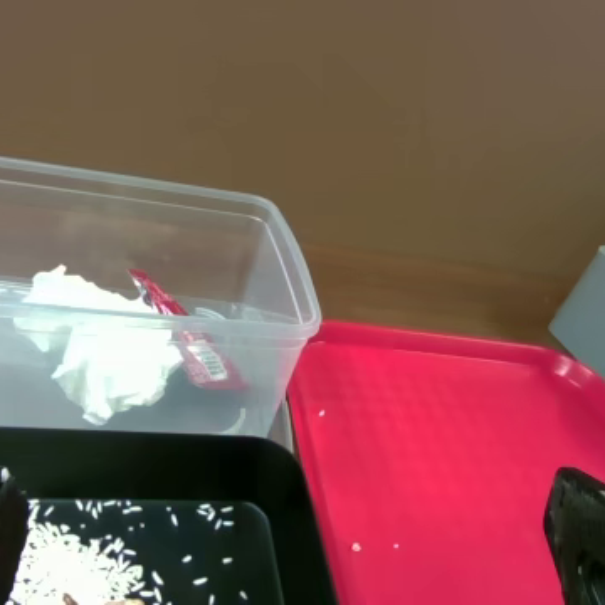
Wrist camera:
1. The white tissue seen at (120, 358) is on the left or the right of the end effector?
left
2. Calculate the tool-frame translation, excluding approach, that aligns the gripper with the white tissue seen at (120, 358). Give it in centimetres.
8.2 left, then 7.2 down
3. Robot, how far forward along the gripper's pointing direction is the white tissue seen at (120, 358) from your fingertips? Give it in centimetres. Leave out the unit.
16.1
